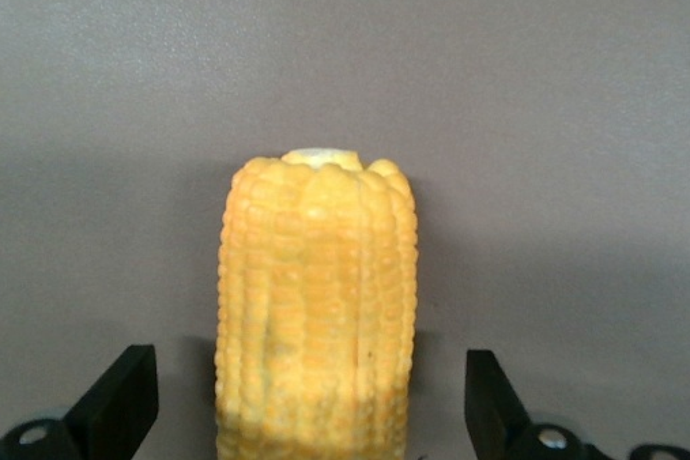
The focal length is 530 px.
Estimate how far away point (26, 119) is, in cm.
16.4
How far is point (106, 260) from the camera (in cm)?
16.5
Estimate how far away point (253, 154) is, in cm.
16.3
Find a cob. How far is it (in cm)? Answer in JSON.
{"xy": [317, 305], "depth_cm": 11.9}
